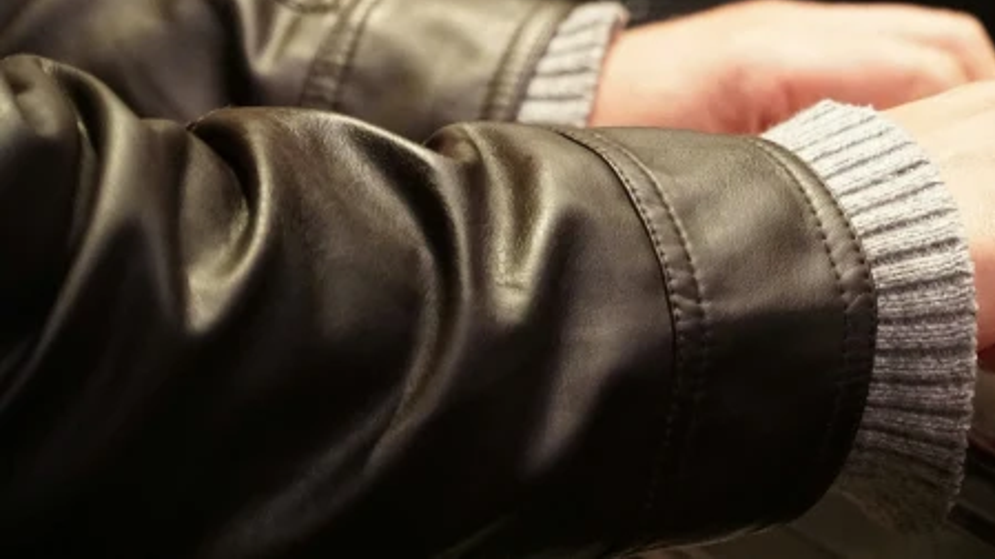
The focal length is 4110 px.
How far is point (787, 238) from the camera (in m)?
0.975
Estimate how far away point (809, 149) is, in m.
1.014
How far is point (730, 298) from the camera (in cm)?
96.5
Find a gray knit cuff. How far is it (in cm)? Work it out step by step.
Pixel: (909, 311)
Edges: (869, 112), (931, 529)
Size in pixels = sqrt((931 - 869)**2 + (529 - 112)**2) = 422 px
Actual size ~ 10.1 cm
Depth = focal length * actual size / size in pixels = 4110 * 10.1 / 422 = 98.4 cm
